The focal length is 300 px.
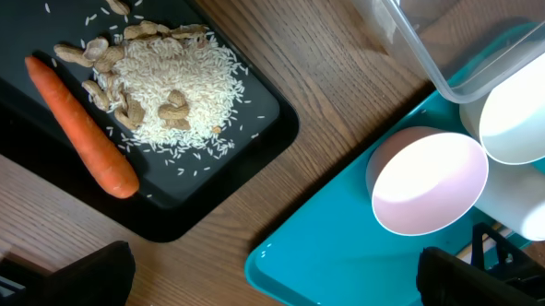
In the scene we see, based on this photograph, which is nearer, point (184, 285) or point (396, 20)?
point (396, 20)

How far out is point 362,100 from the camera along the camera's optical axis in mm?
291

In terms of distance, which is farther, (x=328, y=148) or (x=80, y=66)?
(x=328, y=148)

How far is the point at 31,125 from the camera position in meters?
0.26

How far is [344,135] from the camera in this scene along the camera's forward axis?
307mm

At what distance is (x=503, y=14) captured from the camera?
26.9 centimetres

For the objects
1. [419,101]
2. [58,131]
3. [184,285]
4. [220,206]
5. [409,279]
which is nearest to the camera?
[58,131]

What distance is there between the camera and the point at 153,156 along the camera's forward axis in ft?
0.95

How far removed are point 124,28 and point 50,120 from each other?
107mm

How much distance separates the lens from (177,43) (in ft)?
0.78

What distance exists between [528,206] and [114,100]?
39.0 centimetres

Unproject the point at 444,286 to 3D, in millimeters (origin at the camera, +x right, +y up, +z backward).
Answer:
(47, -36, -80)

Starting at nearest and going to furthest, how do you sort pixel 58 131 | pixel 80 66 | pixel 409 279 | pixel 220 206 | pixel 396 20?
pixel 396 20, pixel 80 66, pixel 58 131, pixel 220 206, pixel 409 279

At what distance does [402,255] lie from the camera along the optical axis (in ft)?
1.33

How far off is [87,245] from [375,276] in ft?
1.21

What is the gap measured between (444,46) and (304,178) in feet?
0.61

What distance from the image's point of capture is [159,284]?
14.73 inches

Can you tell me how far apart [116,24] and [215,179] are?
16.0cm

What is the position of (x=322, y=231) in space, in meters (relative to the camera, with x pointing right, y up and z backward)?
(0.061, -0.096, -0.365)

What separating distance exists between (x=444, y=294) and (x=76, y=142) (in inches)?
10.76

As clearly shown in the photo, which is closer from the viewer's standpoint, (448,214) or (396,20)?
(396,20)

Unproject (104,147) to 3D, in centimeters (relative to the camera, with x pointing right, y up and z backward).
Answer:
(-14.5, 0.5, -26.0)

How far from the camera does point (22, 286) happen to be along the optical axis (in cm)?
32.4
